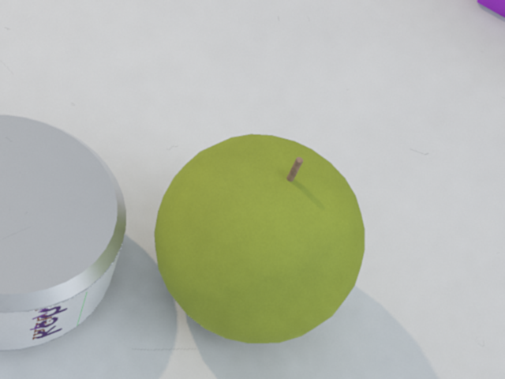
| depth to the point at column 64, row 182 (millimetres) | 334 |
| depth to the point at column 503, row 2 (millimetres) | 532 |
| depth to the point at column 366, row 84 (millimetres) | 470 |
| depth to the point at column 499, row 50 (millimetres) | 521 |
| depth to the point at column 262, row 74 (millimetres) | 452 |
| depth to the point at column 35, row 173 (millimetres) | 333 |
